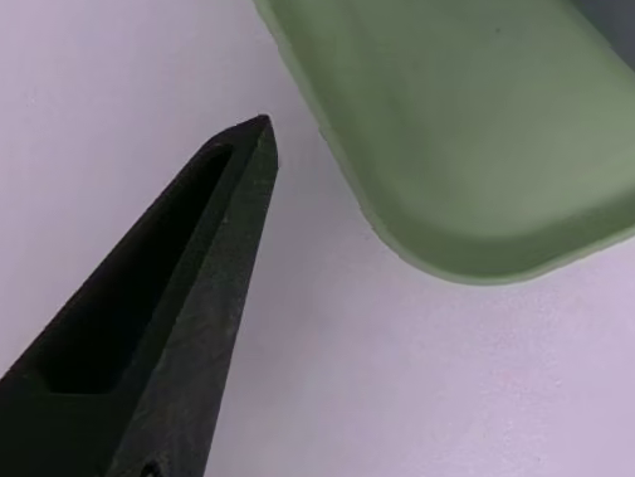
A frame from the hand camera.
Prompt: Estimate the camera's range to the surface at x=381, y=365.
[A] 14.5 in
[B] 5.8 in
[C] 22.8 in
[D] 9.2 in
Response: D

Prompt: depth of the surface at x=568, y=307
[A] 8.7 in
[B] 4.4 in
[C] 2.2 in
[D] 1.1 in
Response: A

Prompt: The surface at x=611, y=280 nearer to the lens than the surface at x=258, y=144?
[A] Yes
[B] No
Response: B

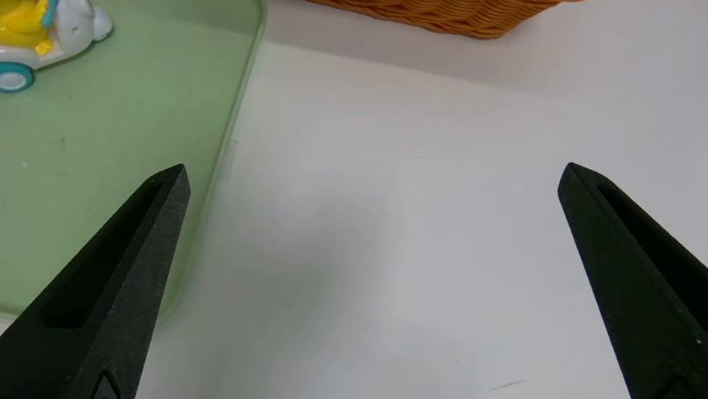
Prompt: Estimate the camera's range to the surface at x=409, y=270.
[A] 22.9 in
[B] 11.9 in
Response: B

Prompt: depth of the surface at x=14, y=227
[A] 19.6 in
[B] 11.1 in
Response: B

